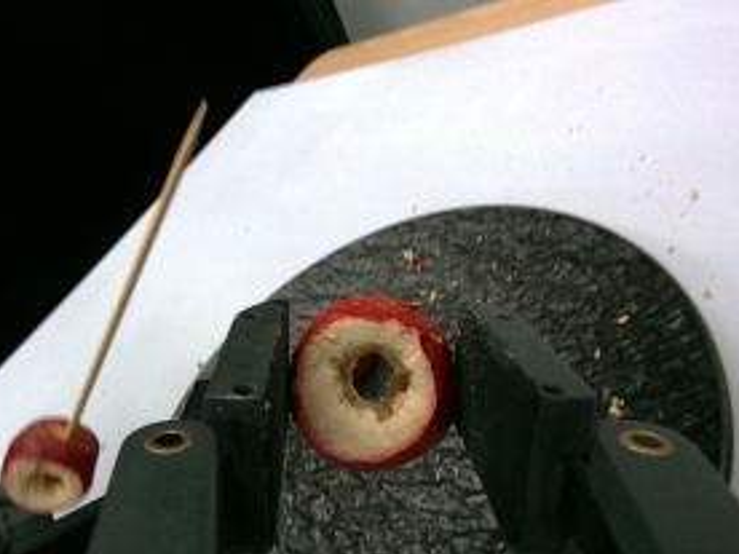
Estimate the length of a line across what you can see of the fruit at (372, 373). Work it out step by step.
Physical span ≈ 3.1 cm
Edges: (372, 298), (372, 469)
Span in pixels = 469 − 298 = 171 px
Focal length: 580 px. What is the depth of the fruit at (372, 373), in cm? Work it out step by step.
Depth = focal length × physical span ÷ span in pixels = 580 × 3.1 ÷ 171 = 10.5 cm
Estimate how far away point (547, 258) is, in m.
0.209
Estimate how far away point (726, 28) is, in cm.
26.5
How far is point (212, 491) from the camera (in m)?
0.063
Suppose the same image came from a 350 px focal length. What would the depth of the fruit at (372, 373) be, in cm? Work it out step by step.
Depth = focal length × physical span ÷ span in pixels = 350 × 3.1 ÷ 171 = 6.3 cm
